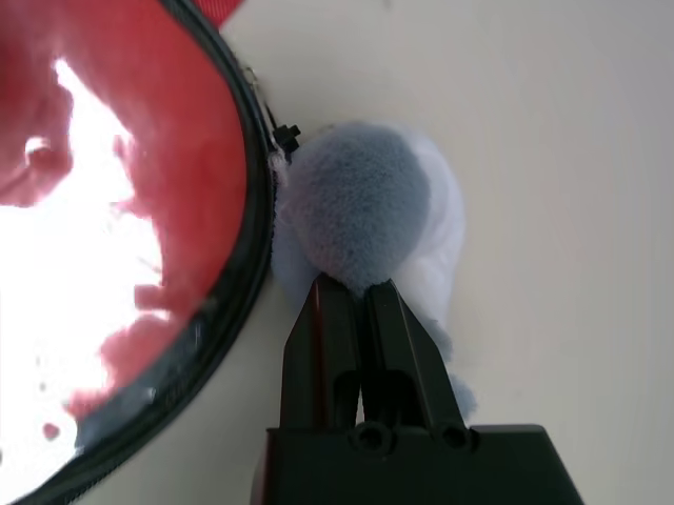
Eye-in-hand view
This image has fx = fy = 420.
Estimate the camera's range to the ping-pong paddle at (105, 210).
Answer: Approximately 0.162 metres
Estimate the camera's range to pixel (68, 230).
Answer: Approximately 0.160 metres
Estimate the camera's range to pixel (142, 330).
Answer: Approximately 0.176 metres
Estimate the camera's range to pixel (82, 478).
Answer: Approximately 0.178 metres
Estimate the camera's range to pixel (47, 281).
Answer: Approximately 0.161 metres
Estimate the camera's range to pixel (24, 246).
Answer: Approximately 0.156 metres
